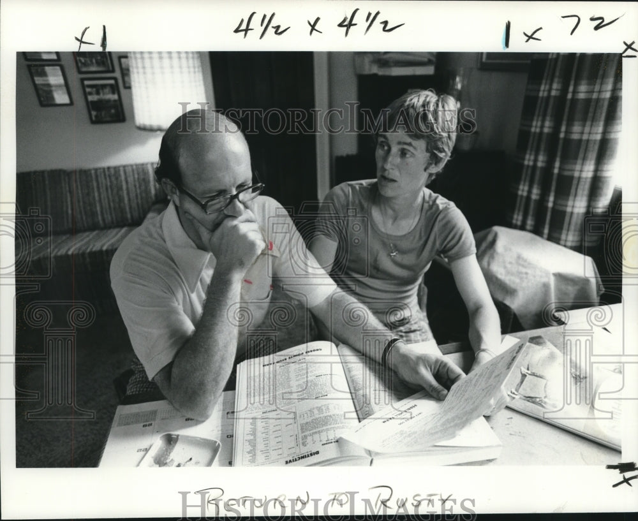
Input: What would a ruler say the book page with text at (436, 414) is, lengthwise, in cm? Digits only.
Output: 30.6
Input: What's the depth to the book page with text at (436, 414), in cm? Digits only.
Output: 108.7
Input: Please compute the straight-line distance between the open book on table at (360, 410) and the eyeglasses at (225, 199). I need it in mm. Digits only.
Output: 414
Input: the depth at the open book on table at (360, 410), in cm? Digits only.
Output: 110.6
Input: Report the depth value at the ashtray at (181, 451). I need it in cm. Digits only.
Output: 110.8
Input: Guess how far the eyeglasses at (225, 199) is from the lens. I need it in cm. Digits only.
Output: 108.5
